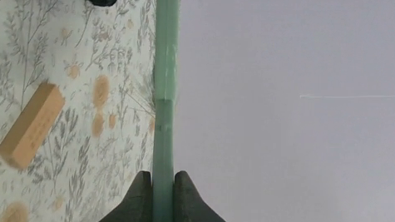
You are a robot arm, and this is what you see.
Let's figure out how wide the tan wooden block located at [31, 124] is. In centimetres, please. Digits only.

3

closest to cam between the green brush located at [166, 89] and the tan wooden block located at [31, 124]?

green brush

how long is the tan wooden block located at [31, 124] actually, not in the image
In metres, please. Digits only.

0.08

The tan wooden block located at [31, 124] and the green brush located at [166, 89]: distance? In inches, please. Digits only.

7

